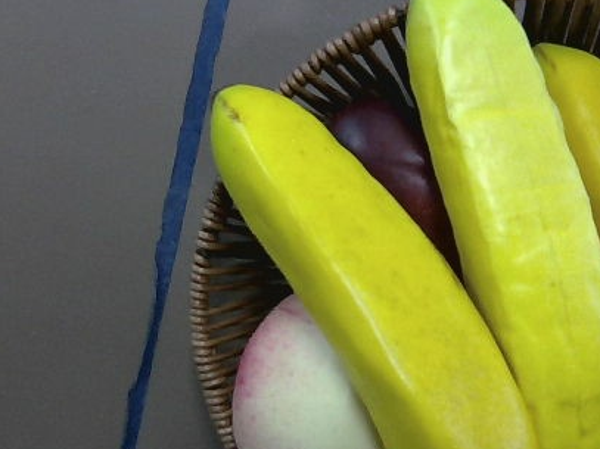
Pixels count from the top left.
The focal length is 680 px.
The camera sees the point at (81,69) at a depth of 0.299 metres.
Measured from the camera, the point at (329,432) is 0.207 metres away.
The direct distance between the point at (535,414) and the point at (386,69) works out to 0.127 metres.
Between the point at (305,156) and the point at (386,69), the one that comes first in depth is the point at (305,156).
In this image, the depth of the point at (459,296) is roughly 0.189 metres.
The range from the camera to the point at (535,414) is 0.186 metres.
